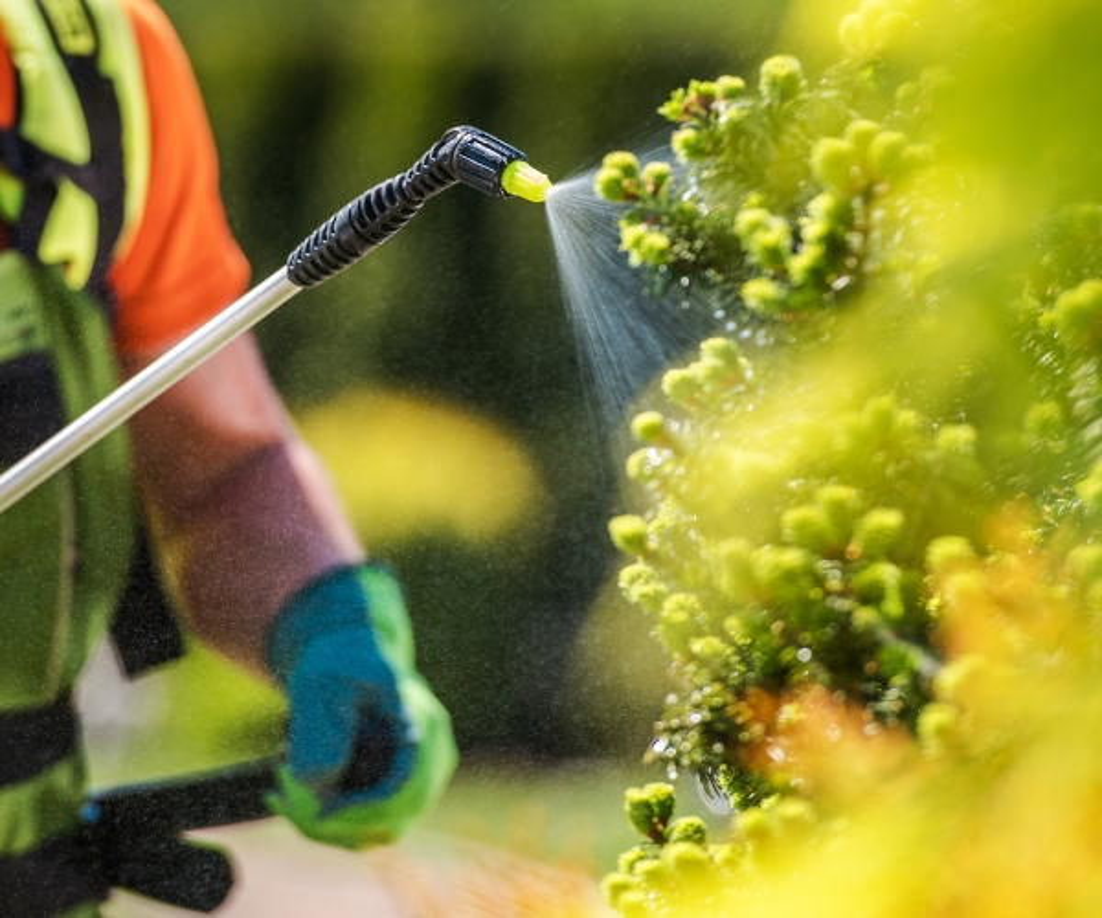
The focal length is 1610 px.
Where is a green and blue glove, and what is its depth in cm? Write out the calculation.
Location: (357, 711)
Endpoints: (342, 568), (371, 843)
Size in the image = √((371 − 342)² + (843 − 568)²) = 277 px
Physical size ≈ 16.5 cm
Depth = focal length × physical size ÷ size in the image = 1610 × 16.5 ÷ 277 = 95.9 cm
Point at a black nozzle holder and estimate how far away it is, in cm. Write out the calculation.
Location: (401, 202)
Endpoints: (287, 274), (504, 142)
Size in the image = √((504 − 287)² + (274 − 142)²) = 254 px
Physical size ≈ 10.8 cm
Depth = focal length × physical size ÷ size in the image = 1610 × 10.8 ÷ 254 = 68.5 cm
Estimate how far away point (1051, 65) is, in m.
0.539
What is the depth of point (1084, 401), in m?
0.632
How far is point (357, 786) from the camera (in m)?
0.961
